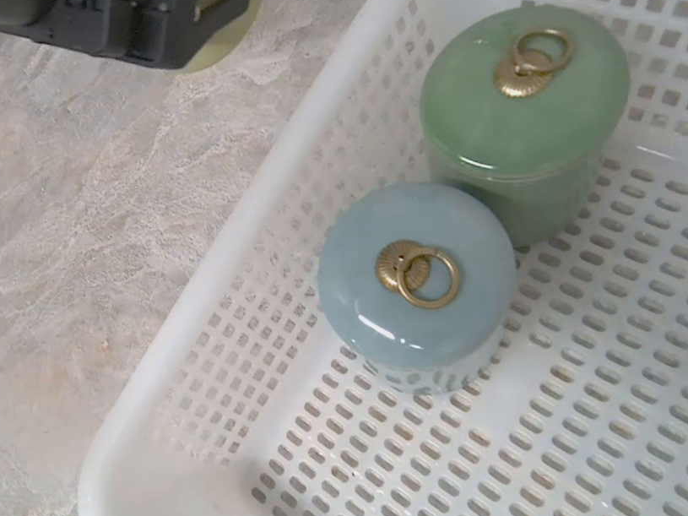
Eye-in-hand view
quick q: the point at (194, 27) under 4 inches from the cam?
No.
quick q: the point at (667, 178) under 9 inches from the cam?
No.
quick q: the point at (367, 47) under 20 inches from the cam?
Yes.
